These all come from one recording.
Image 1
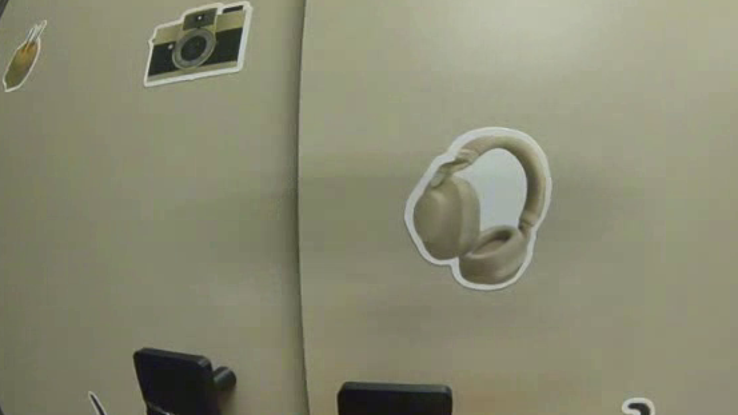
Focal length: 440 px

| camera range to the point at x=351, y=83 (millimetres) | 136 |
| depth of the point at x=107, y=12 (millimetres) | 163 |
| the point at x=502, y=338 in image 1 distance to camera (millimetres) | 124 |
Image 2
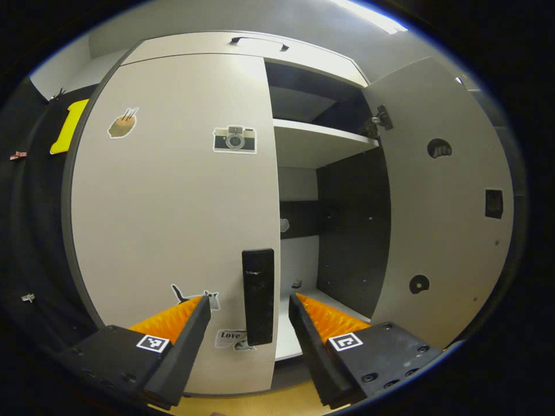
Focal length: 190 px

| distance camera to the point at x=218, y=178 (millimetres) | 182 |
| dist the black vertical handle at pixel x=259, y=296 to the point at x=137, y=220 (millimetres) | 151 |
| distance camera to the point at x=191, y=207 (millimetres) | 171 |
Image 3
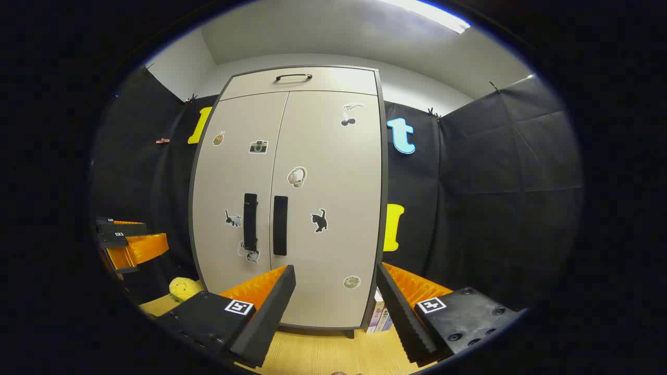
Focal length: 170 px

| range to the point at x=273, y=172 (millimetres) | 356 |
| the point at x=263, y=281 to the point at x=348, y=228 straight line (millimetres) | 259 |
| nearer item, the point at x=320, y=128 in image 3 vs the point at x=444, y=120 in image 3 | point at x=320, y=128 in image 3 |
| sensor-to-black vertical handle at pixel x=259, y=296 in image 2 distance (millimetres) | 159 |
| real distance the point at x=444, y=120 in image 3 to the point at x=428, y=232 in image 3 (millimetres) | 842 |
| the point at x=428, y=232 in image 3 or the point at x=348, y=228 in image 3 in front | point at x=348, y=228 in image 3 |
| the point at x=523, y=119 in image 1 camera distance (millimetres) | 125 |
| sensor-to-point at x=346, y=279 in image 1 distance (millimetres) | 133 |
